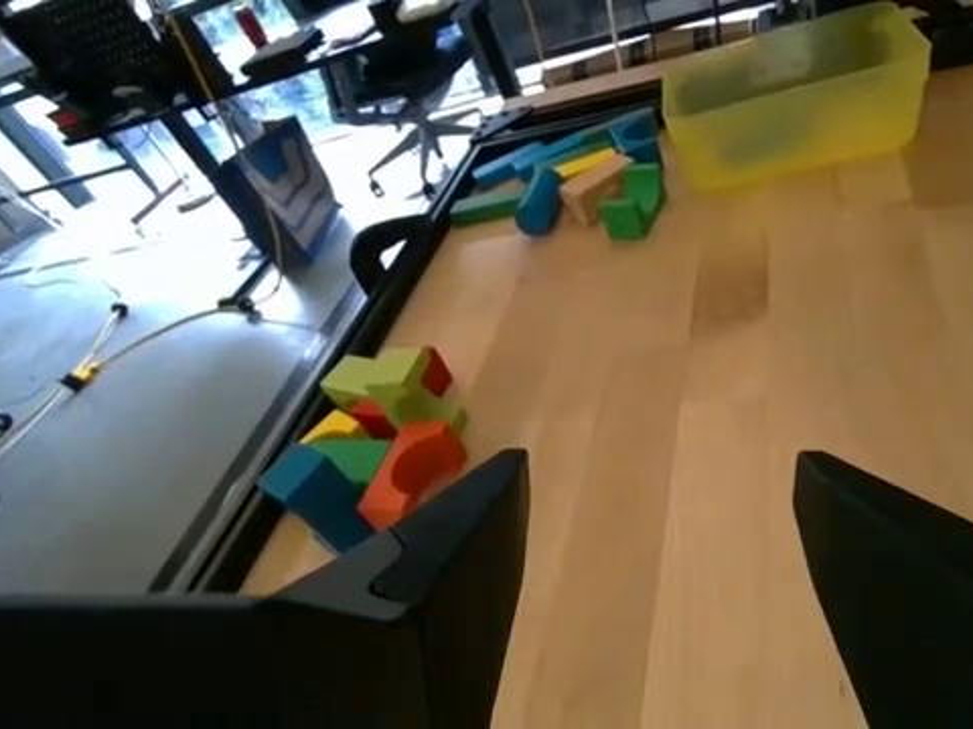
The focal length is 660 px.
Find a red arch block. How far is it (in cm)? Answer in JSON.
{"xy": [428, 454], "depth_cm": 37.3}
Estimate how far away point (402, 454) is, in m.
0.36
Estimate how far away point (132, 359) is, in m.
2.67
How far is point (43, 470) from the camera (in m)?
2.25
